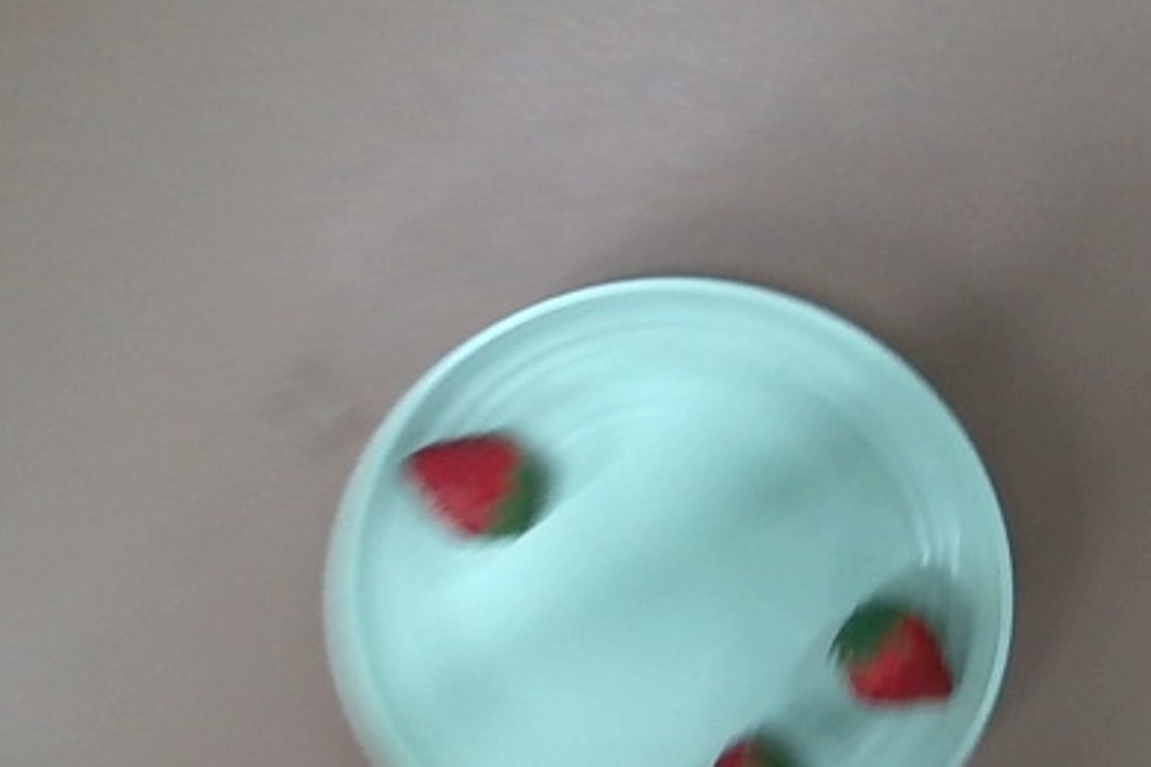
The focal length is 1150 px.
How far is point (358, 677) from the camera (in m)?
0.342
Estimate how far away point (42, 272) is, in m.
0.340
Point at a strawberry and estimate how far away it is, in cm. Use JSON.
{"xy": [889, 650], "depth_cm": 33.8}
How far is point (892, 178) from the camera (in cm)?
32.4
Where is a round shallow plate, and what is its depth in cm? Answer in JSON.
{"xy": [757, 473], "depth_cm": 34.5}
